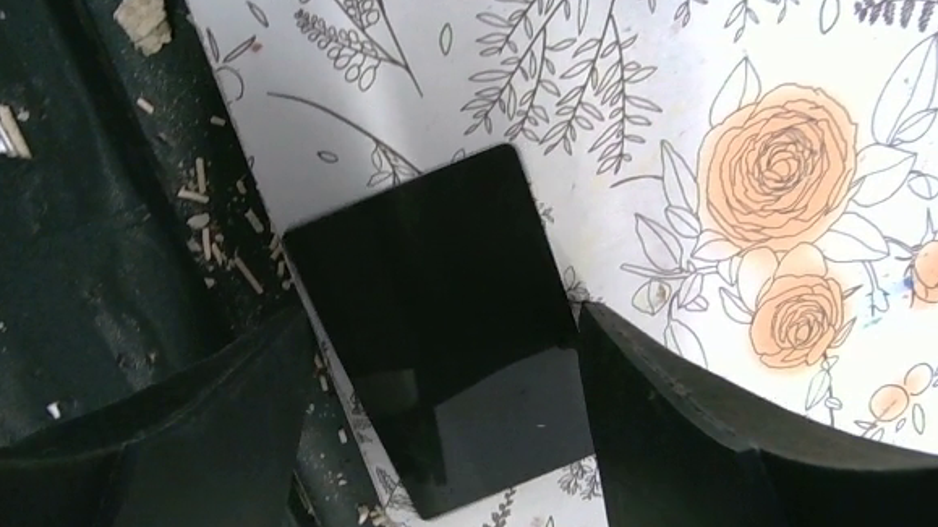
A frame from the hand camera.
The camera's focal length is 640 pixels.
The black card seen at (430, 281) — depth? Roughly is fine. Approximately 14 cm.
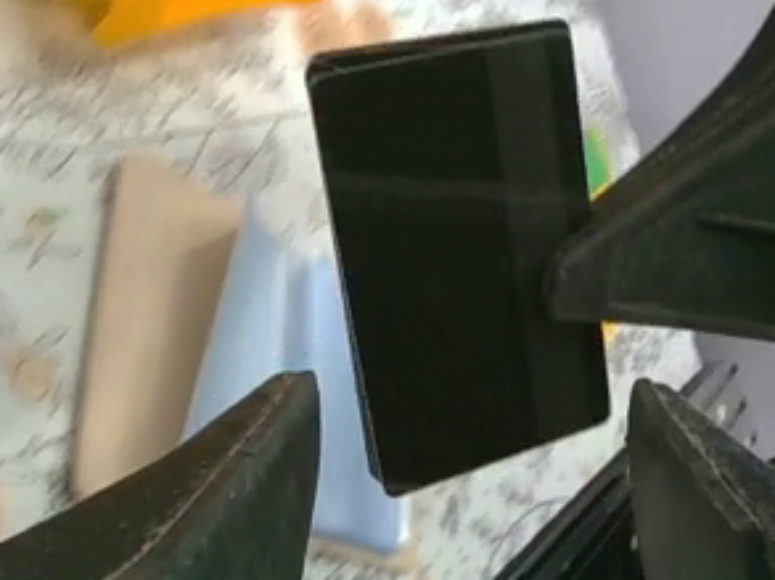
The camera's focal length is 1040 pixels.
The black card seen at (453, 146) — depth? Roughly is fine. Approximately 20 cm.
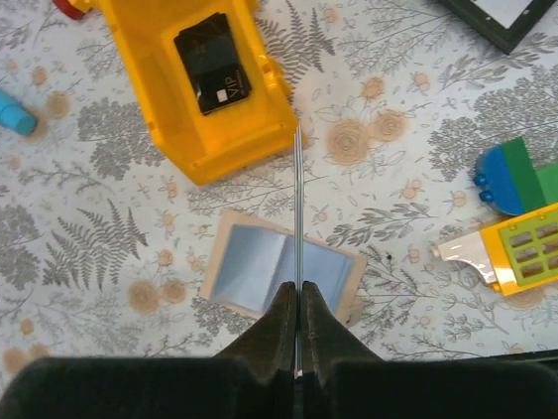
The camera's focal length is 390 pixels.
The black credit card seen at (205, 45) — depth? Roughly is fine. Approximately 39 cm.
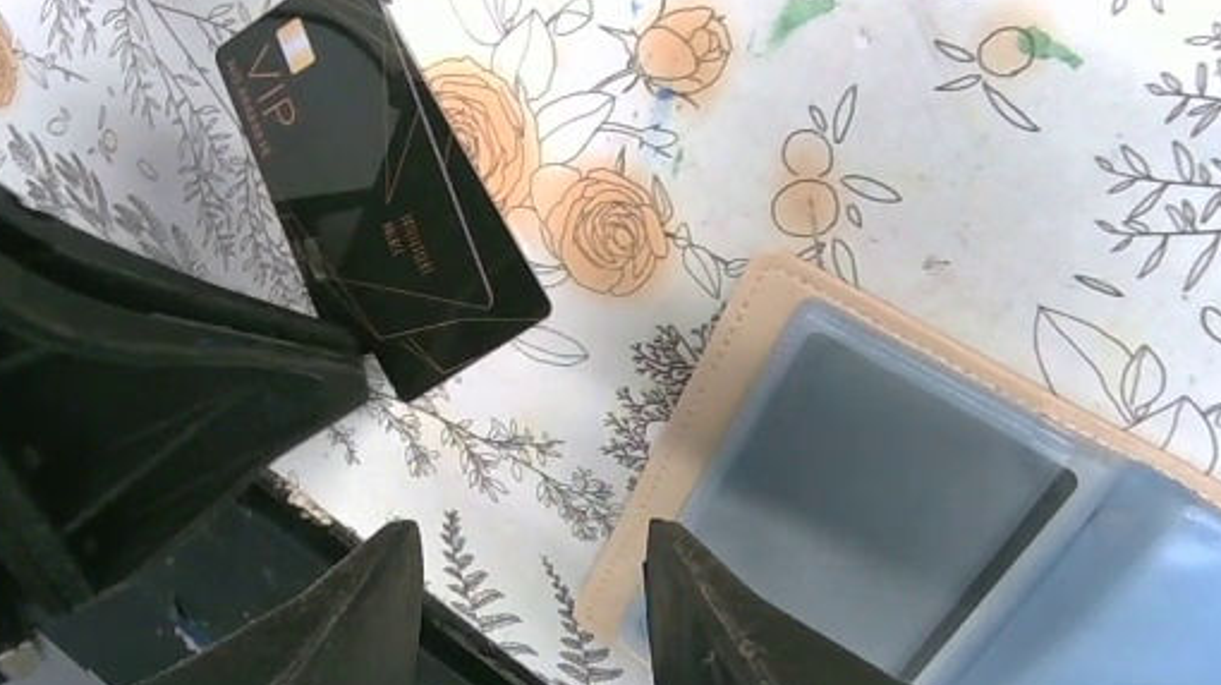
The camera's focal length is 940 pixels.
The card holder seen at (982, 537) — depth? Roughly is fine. Approximately 17 cm.
